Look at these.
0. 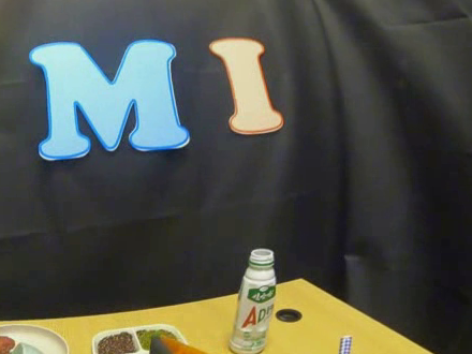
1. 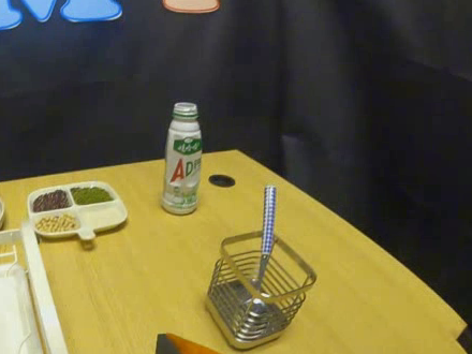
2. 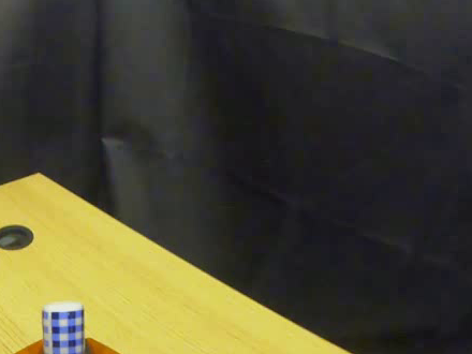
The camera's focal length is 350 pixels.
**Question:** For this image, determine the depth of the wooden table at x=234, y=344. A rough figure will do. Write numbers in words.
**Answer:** thirty-one centimetres

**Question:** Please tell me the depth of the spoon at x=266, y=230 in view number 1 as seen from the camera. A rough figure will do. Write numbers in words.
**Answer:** thirty-six centimetres

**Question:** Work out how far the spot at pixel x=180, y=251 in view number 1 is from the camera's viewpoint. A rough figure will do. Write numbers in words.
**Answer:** forty-eight centimetres

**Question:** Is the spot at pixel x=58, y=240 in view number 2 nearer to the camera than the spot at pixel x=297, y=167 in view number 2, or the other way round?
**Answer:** the spot at pixel x=58, y=240 in view number 2

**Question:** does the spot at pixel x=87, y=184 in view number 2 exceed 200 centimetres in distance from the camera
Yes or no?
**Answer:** no

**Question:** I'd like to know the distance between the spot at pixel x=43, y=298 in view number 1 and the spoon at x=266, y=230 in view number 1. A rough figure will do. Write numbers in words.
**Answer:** twenty-three centimetres

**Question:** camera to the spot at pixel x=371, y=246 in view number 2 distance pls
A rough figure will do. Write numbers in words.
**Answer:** seventy-one centimetres

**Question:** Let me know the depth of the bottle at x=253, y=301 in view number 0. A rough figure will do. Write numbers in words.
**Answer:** forty-nine centimetres

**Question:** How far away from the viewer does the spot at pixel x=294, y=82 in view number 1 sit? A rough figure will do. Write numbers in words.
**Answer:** one hundred four centimetres

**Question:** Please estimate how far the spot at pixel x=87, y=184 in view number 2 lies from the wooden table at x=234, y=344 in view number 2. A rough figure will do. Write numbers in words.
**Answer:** sixty-four centimetres

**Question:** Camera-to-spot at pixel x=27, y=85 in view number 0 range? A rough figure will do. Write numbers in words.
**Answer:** sixty-six centimetres

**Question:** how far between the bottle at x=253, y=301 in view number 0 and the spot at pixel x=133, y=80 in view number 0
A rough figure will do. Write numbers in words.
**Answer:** sixty-two centimetres

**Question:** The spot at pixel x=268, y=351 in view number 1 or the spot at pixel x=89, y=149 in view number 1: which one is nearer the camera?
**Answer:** the spot at pixel x=268, y=351 in view number 1

